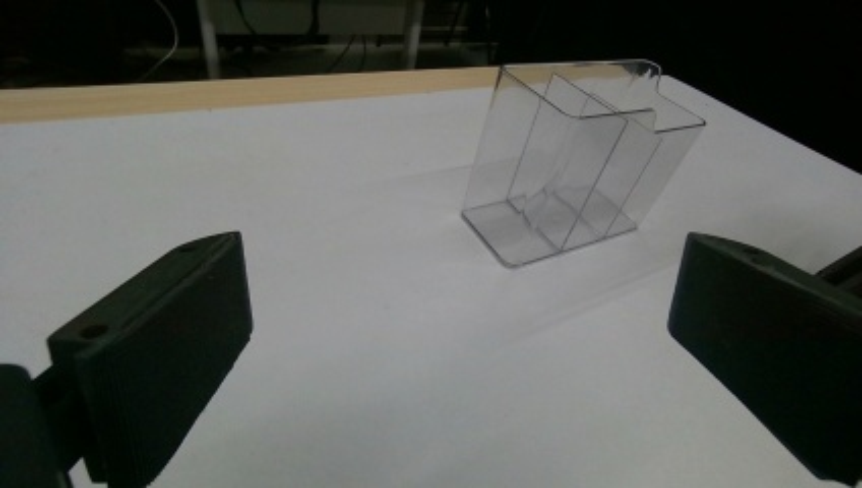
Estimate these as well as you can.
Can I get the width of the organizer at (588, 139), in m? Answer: 0.132 metres
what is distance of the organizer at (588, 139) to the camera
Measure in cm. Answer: 21.5 centimetres
